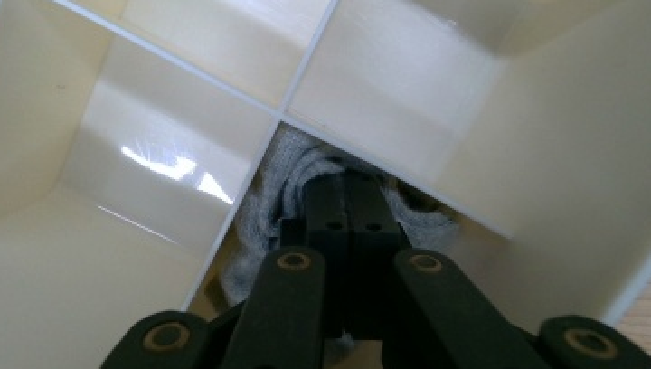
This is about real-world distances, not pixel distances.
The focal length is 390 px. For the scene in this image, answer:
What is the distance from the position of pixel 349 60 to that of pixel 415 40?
0.069 ft

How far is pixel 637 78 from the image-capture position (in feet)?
0.260

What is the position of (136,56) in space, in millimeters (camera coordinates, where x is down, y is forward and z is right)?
(-39, 116, -58)

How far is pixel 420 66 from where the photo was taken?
0.125 meters

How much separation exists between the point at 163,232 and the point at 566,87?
0.404 ft

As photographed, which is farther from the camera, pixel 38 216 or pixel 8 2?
pixel 38 216

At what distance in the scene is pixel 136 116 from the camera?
0.120m

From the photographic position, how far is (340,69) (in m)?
0.123

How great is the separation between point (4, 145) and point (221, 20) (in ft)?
0.218

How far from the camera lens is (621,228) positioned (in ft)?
0.220

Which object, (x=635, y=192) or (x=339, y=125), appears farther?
(x=339, y=125)

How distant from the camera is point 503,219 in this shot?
0.313 ft

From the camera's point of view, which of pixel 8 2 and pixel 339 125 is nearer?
pixel 8 2

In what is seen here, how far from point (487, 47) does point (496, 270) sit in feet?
0.238

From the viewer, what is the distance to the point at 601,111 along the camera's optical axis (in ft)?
0.274

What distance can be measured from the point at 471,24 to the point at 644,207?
0.260ft

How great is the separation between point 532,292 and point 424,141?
6.3cm

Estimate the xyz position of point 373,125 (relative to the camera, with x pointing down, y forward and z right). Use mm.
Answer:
(-19, 128, 15)

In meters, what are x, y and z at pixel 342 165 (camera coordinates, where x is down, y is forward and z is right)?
(-0.005, 0.099, 0.004)

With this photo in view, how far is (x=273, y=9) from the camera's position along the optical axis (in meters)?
0.117

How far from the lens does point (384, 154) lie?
0.130 metres
